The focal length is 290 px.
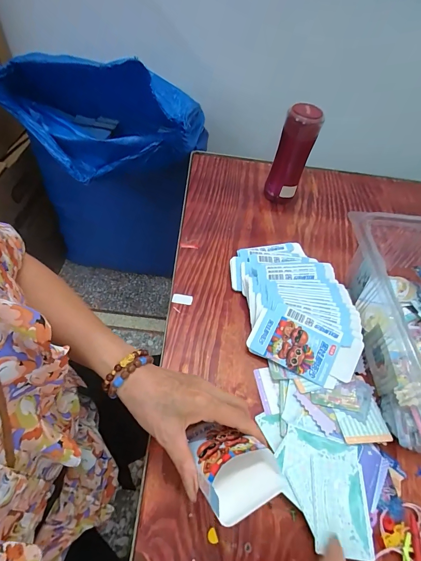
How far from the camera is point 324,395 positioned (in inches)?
15.68

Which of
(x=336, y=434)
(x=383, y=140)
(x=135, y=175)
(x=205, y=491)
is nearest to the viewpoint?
(x=205, y=491)

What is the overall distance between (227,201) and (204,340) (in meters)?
0.34

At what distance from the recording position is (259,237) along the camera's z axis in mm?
586

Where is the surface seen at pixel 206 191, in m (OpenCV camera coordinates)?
(-0.010, -0.203, 0.673)

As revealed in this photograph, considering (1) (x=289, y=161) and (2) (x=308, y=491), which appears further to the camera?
(1) (x=289, y=161)

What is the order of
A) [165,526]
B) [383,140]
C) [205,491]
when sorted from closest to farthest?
1. [205,491]
2. [165,526]
3. [383,140]

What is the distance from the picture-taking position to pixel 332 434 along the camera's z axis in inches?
14.49

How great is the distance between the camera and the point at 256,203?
26.06 inches

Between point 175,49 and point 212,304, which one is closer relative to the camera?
point 212,304

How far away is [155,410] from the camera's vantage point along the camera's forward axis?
11.40 inches

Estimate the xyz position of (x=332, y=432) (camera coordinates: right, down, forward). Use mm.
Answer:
(153, 191, 369)

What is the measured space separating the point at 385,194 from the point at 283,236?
0.37 metres

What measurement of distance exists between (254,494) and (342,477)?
0.497 feet

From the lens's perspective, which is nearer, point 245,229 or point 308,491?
point 308,491

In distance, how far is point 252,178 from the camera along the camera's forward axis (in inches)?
28.93

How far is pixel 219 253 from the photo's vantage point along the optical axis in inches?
21.70

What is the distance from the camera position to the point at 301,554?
30.9 cm

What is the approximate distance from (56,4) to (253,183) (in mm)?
701

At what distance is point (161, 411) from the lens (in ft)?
0.95

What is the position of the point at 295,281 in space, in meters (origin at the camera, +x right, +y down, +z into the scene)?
(0.138, 0.001, 0.478)

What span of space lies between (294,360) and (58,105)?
976 mm

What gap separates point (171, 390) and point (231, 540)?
17.5cm
